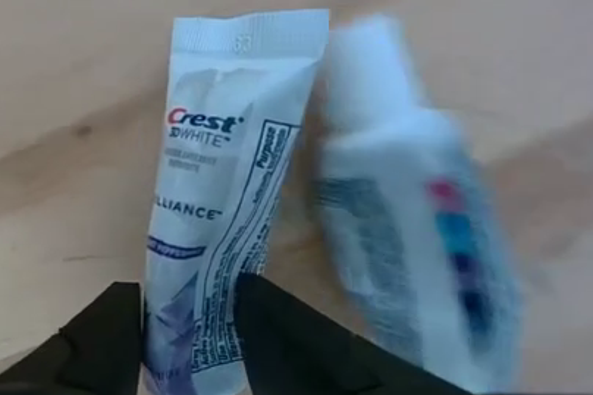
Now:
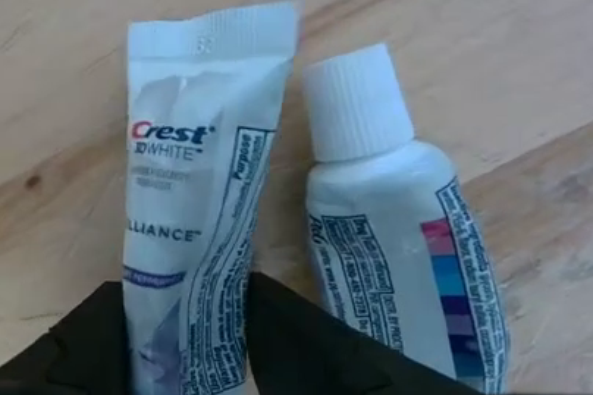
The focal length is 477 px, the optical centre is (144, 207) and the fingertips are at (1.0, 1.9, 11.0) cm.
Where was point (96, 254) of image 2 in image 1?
[134, 200]
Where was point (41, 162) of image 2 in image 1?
[93, 113]
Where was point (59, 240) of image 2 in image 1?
[103, 186]
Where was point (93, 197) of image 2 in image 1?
[137, 148]
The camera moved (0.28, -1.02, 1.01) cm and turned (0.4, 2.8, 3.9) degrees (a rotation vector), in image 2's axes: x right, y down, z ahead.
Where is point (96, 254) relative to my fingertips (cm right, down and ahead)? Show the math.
Match in image 1: (134, 200)
Lens distortion: small
With the camera's turn undone = (134, 200) rotated by (-0.4, -2.8, -3.9) degrees = (110, 205)
Parallax in y = 205 - 254 = -49 px
Pixels from centre = 205 - 207 = -2 px
Depth = (focal length · move down - pixels from centre · move ahead) / parallax = (477 · (-1.02) - (-2) · 1.01) / (-49) = (-486.54 - (-2.02)) / (-49) = -484.52 / (-49) = 9.9 cm
Right of the camera = (x - centre x) · depth / focal length = (96 - 144) · 9.9 / 477 = -1.0 cm
Down from the camera = (y - centre y) · depth / focal length = (254 - 207) · 9.9 / 477 = 1.0 cm
From the fingertips = (right, down, depth) - fingertips = (-1.0, 1.0, 9.9) - (1.0, 1.9, 11.0) = (-2.0, -0.9, -1.1) cm
Would closing now pinch that exact spot? maybe
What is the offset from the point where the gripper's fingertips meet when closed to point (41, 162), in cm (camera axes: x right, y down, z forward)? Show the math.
Match in image 1: (93, 113)
Lens distortion: small
With the camera's turn undone = (93, 113) rotated by (-0.4, -2.8, -3.9) degrees = (63, 120)
Parallax in y = 120 - 162 = -42 px
Pixels from centre = 120 - 207 = -87 px
Depth = (focal length · move down - pixels from centre · move ahead) / parallax = (477 · (-1.02) - (-87) · 1.01) / (-42) = (-486.54 - (-87.87)) / (-42) = -398.67 / (-42) = 9.5 cm
Right of the camera = (x - centre x) · depth / focal length = (41 - 144) · 9.5 / 477 = -2.1 cm
Down from the camera = (y - centre y) · depth / focal length = (162 - 207) · 9.5 / 477 = -0.9 cm
From the fingertips = (right, down, depth) - fingertips = (-2.1, -0.9, 9.5) - (1.0, 1.9, 11.0) = (-3.1, -2.8, -1.5) cm
Would closing now pinch that exact spot? no
